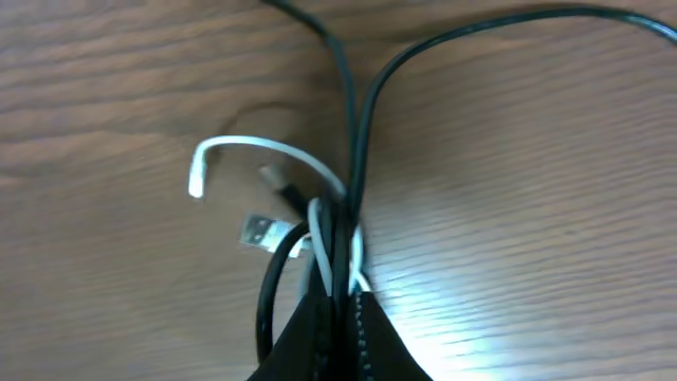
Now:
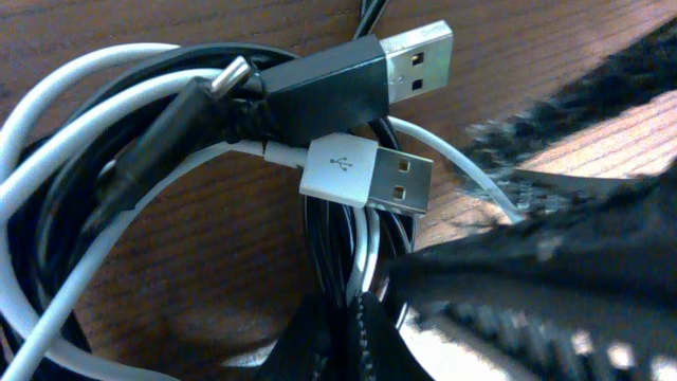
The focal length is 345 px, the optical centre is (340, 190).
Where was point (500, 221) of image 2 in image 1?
out of view
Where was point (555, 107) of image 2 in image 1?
moved
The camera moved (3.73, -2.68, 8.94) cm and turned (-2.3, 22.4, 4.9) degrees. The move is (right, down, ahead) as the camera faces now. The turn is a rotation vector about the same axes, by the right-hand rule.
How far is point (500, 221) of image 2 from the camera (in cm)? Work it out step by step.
In image 1: out of view, so can't triangulate
Estimated depth ≈ 11.6 cm
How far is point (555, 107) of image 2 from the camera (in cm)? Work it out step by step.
In image 1: it moved, so can't triangulate
Estimated depth ≈ 7.9 cm
